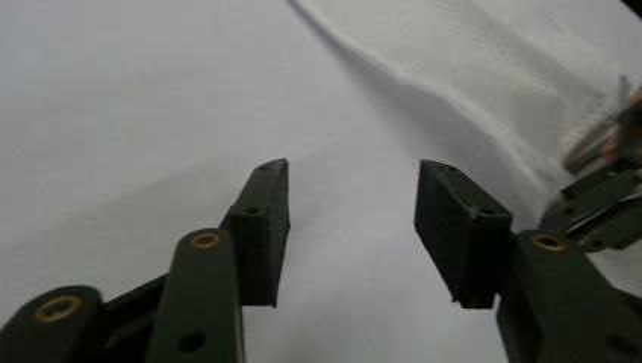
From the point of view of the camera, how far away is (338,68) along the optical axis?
7.50 inches

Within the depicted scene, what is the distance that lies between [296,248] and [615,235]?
0.134 meters

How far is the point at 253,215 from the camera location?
0.075 meters

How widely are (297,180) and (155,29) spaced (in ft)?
0.345

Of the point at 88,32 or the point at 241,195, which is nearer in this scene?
the point at 241,195

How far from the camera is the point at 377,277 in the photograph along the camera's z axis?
14.7cm

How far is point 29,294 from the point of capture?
4.21 inches

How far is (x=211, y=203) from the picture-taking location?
0.137 m

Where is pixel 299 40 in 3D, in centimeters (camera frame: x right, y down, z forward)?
(-1.2, -8.2, 19.0)

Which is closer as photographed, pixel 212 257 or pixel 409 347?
pixel 212 257

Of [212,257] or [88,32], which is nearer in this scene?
[212,257]

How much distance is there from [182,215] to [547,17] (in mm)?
355

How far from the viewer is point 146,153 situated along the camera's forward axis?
0.137 meters

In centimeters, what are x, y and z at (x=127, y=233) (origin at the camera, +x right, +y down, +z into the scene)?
(-7.2, 2.0, 12.3)

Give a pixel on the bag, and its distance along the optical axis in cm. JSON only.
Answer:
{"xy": [485, 68], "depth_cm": 22.4}

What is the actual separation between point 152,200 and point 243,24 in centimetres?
11.1

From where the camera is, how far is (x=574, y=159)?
20.6cm

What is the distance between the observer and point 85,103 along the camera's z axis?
0.451ft
